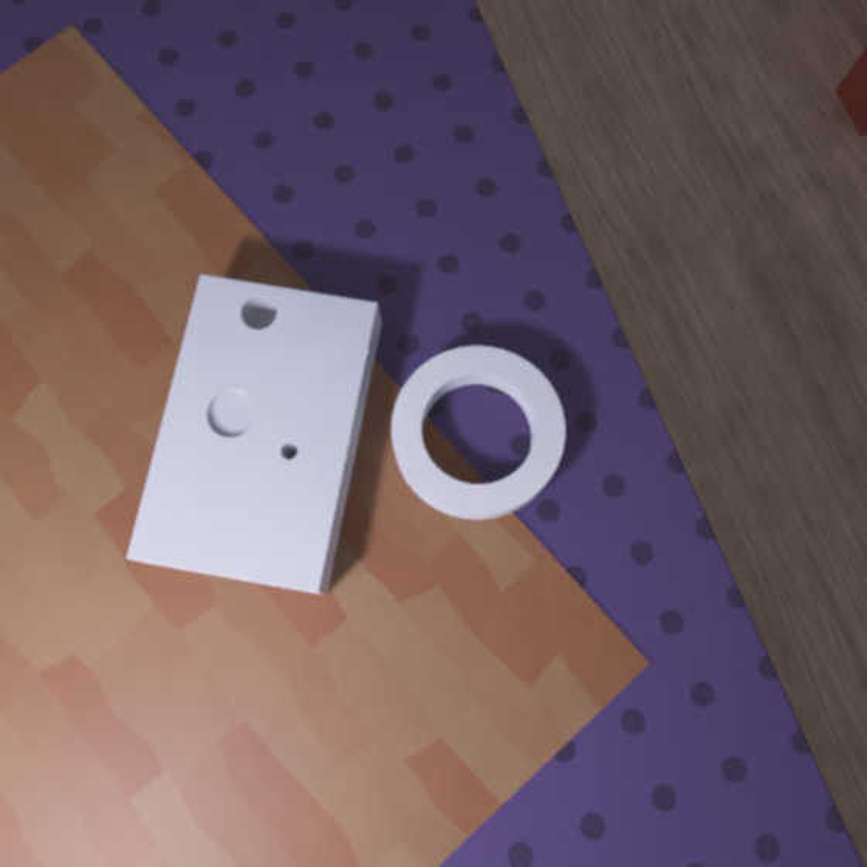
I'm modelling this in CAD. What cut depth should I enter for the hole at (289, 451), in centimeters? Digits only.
2
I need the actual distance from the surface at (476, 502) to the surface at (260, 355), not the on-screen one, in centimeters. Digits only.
17
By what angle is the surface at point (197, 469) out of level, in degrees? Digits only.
0
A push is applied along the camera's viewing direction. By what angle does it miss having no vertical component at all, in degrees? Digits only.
76
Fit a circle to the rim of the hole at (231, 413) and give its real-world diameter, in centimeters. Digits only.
3
